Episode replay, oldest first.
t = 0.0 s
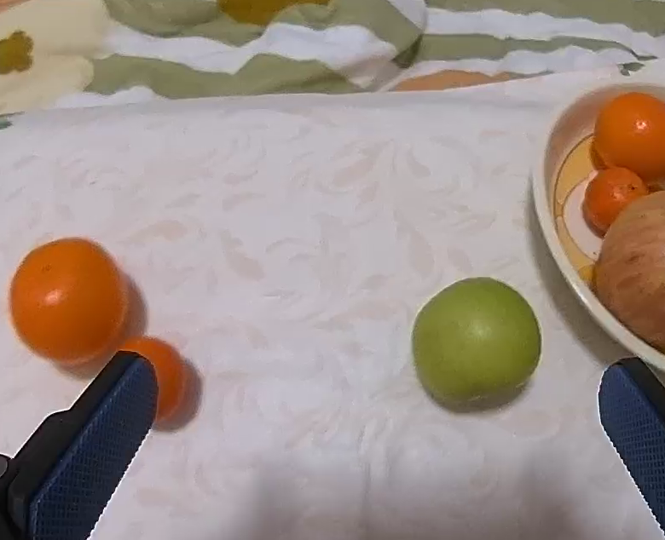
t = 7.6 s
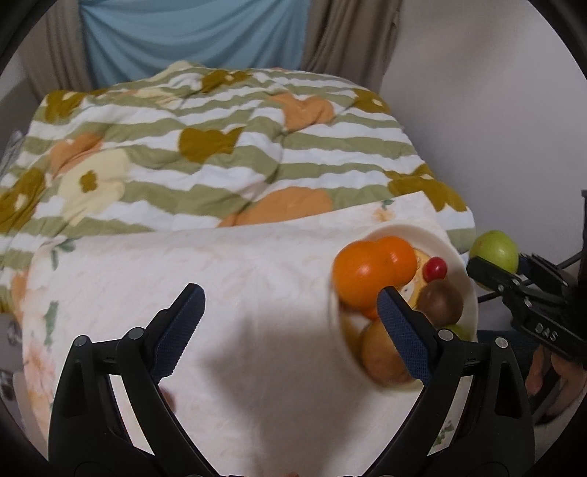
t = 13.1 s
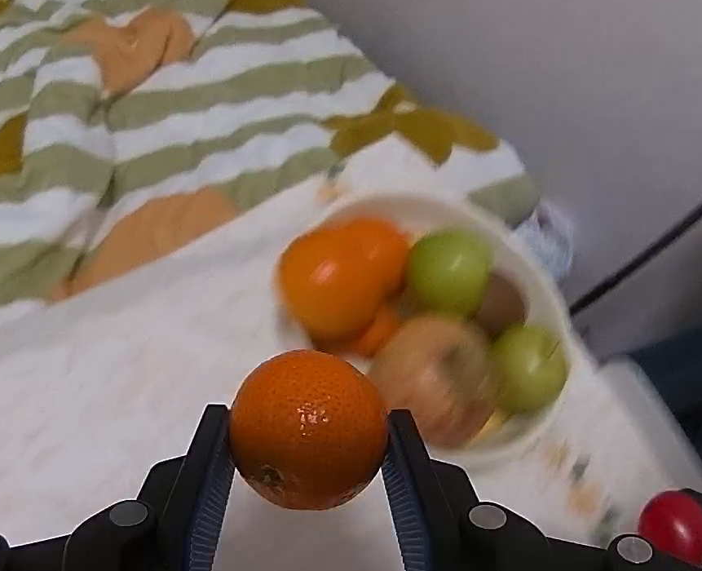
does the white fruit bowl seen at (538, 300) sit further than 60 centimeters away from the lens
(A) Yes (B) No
B
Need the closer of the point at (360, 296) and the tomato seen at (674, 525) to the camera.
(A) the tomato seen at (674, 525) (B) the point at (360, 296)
A
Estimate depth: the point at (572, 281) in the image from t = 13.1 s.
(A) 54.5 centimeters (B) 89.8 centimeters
B
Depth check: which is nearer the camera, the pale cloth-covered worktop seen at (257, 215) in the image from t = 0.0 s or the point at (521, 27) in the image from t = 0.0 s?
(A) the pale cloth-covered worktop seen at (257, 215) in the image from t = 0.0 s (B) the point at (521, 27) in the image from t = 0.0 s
A
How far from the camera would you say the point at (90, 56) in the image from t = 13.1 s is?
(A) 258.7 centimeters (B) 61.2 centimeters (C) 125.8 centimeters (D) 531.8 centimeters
B
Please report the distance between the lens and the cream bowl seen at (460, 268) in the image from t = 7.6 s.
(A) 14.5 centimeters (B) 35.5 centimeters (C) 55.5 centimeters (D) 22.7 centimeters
D
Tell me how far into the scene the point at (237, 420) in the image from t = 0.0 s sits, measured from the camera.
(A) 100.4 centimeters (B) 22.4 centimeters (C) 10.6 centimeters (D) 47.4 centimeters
B
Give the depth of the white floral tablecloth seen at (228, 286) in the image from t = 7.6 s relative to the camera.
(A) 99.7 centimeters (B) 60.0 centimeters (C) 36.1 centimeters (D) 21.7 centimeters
D
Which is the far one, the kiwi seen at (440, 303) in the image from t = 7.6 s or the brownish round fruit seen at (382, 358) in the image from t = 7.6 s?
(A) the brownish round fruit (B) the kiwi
B
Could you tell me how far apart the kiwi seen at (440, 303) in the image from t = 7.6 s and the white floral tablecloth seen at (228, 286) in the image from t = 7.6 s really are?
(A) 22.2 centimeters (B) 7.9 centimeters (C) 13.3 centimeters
A
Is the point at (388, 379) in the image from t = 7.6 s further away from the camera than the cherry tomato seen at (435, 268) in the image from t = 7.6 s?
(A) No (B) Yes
A
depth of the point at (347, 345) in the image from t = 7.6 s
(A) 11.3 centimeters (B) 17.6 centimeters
B
